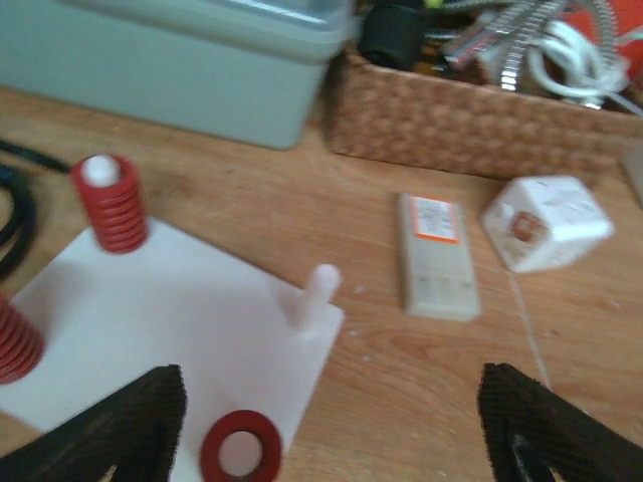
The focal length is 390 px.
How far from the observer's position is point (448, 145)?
31.9cm

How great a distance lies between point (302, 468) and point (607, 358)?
0.233 meters

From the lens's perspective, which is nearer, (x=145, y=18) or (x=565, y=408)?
(x=565, y=408)

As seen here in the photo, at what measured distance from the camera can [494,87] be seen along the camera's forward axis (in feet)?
0.930

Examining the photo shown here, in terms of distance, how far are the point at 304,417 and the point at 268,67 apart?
210mm

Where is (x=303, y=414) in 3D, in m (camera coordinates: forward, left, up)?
(0.213, 0.013, -0.092)

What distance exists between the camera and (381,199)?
0.319m

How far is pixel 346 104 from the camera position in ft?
0.972

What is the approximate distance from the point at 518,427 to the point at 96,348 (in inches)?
7.64

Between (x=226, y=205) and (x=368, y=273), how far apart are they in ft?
0.367

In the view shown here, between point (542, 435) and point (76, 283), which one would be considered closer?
point (542, 435)

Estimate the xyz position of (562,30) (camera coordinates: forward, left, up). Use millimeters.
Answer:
(332, -201, 185)

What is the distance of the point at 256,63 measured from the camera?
0.244m

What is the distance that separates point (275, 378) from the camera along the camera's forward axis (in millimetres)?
206

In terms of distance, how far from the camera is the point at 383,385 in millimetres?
232

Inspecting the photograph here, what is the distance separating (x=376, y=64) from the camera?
27.5 cm

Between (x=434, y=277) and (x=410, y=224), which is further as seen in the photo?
(x=410, y=224)

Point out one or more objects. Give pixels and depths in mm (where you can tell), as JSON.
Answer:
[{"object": "wicker basket", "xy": [482, 110], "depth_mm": 294}, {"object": "small box", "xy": [437, 256], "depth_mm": 275}, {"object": "grey tub", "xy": [181, 60], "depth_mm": 246}, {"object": "white cube adapter", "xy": [548, 221], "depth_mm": 266}, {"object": "red ring", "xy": [241, 449]}]
